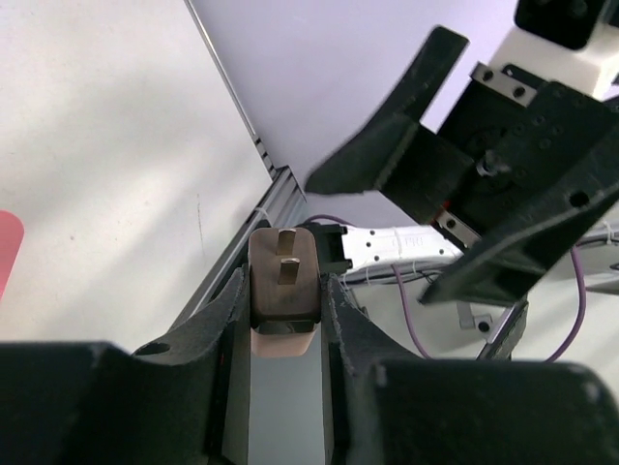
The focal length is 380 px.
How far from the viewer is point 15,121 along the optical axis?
1.021ft

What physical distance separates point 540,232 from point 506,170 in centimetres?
4.5

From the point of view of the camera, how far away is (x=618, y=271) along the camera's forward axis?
68.3 cm

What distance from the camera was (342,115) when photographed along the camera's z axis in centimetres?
70.0

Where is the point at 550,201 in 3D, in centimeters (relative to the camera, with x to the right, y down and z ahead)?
(10.4, -1.4, 16.1)

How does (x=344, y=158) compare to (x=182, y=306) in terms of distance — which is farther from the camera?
(x=182, y=306)

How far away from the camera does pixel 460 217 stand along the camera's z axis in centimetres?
22.8

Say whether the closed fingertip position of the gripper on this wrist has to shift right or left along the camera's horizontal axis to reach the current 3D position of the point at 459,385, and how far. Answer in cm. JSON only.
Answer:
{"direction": "right", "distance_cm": 1.9}

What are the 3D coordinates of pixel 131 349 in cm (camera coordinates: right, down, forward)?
(-17.1, 11.0, 36.3)

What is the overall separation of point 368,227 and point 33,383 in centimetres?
81.0

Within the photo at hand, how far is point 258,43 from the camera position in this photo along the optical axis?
0.662m

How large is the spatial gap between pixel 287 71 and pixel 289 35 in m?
0.058

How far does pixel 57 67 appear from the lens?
0.357 m

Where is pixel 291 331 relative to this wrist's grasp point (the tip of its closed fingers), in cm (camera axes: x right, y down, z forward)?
(0.0, 1.7, -1.4)

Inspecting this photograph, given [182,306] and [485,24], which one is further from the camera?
[485,24]

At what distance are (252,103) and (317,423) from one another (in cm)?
60.2

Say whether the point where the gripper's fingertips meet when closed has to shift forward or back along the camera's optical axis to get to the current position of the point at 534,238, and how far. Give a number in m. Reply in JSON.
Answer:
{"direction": "forward", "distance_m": 0.030}

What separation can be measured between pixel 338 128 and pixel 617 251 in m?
0.558

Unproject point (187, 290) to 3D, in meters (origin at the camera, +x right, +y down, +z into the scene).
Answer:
(-0.144, 0.066, 0.451)

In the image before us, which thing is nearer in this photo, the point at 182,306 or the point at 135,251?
the point at 135,251

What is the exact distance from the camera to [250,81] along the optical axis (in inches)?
27.70

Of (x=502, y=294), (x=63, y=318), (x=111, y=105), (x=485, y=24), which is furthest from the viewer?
(x=485, y=24)

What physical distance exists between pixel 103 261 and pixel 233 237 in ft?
0.731

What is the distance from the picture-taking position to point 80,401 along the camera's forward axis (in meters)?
0.035

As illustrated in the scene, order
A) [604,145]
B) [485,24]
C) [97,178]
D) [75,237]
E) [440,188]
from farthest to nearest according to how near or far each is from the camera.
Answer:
[485,24], [97,178], [75,237], [440,188], [604,145]

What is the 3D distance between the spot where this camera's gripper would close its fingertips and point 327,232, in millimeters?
352

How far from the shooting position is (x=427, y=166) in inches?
8.95
